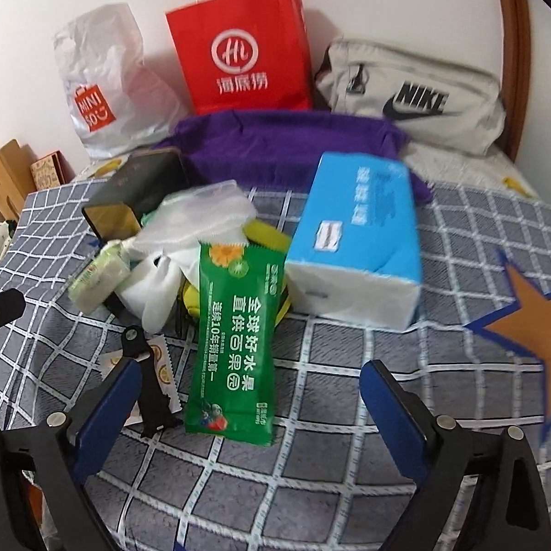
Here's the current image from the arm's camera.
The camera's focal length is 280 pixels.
closer to camera: the purple towel seen at (263, 149) or the blue tissue pack seen at (352, 265)?
Answer: The blue tissue pack
Before I do anything, I need to know how wide the green wipes pack seen at (232, 390) is. Measure in inches.
Answer: 1.7 inches
What distance is the green wipes pack seen at (232, 390) from the camera at in inches?
Answer: 6.5 inches
